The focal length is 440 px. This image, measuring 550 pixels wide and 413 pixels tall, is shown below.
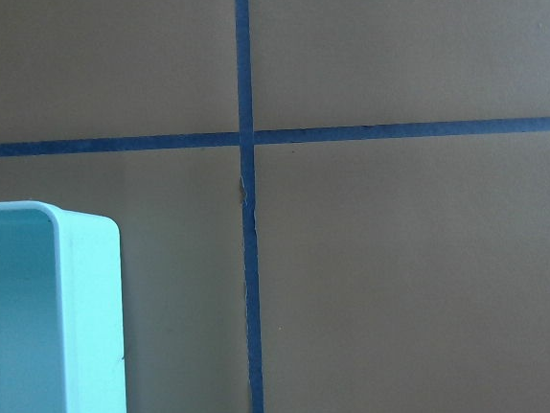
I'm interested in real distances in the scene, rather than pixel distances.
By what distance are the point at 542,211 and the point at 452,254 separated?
73 mm

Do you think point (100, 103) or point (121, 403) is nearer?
point (121, 403)

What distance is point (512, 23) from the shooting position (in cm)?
32.4

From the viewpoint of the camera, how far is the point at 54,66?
1.088ft

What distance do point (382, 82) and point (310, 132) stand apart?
0.210 ft

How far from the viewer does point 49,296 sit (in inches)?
12.82

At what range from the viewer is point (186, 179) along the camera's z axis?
1.077 ft

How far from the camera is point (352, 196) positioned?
32.5cm

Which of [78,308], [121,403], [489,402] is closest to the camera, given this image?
[78,308]

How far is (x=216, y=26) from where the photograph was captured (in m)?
0.329

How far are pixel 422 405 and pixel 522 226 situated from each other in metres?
0.150

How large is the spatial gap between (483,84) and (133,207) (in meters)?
0.273

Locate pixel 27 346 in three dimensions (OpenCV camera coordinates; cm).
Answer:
(-18.2, 10.3, 32.5)

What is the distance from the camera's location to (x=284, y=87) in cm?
32.7

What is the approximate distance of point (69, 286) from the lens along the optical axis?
0.748 ft

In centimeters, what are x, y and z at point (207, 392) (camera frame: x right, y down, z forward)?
(-5.0, 13.7, 32.6)

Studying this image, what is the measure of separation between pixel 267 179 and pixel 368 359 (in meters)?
0.151

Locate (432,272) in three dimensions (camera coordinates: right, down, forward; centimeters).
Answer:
(11.5, 4.8, 32.3)

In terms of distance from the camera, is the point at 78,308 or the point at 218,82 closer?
the point at 78,308

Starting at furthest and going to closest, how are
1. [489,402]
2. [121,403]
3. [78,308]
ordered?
[489,402] → [121,403] → [78,308]

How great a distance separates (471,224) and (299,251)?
0.127 meters

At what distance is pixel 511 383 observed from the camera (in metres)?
0.321

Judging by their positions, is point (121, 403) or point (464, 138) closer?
point (121, 403)
